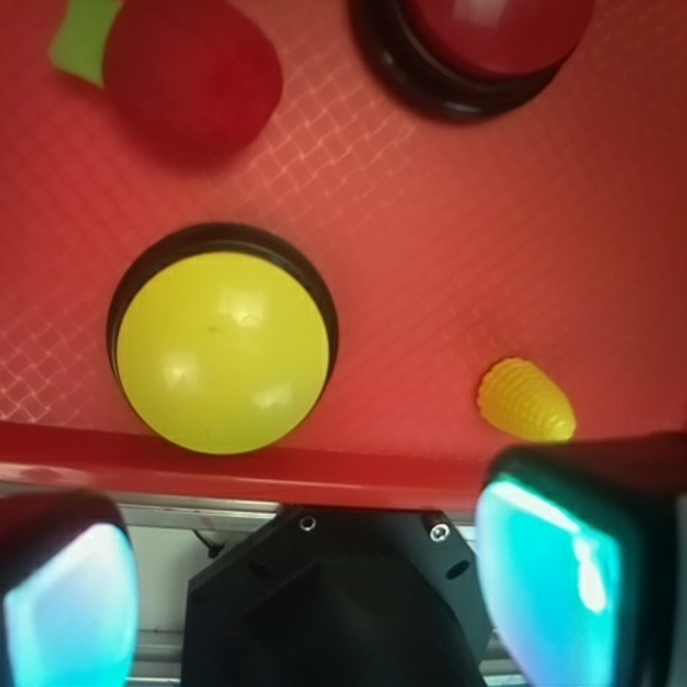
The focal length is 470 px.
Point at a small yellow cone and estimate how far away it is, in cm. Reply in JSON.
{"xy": [520, 400], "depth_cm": 18.2}
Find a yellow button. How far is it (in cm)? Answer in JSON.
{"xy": [223, 344], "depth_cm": 14.8}
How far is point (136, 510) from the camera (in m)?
0.19
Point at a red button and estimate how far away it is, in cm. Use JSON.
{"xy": [487, 39], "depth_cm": 13.8}
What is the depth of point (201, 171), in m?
0.17
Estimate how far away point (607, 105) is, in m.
0.18
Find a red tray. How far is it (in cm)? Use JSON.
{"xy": [588, 232], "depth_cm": 19.4}
